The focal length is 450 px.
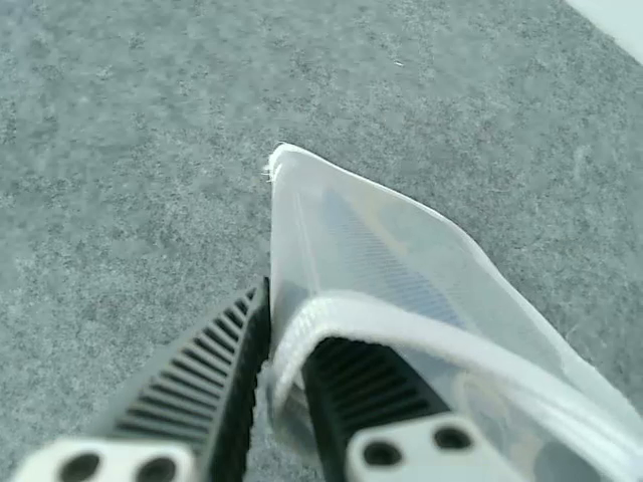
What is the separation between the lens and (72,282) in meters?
0.240

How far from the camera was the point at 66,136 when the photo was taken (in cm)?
25.2

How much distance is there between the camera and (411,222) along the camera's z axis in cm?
26.1

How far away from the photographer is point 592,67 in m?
0.326

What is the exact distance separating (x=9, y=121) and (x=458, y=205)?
0.264 meters

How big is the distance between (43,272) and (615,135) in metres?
0.373

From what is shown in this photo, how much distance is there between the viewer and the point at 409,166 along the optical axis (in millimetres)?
286

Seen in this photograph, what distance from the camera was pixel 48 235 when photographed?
0.793 ft

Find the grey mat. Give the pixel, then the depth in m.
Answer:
(121,119), 0.259 m

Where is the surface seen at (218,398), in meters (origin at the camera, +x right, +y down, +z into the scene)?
(-0.020, 0.029, 0.087)

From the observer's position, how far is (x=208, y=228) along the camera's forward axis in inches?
10.14

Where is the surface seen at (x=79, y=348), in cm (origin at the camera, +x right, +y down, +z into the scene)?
(-12.5, 5.3, 23.5)

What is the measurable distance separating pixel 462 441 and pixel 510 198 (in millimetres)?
251

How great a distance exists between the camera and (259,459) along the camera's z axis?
24.5cm

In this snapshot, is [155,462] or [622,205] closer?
[155,462]

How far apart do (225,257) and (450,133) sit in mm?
165

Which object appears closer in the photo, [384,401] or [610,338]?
[384,401]

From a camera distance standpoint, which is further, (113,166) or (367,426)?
(113,166)

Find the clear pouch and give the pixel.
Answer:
(403, 270)
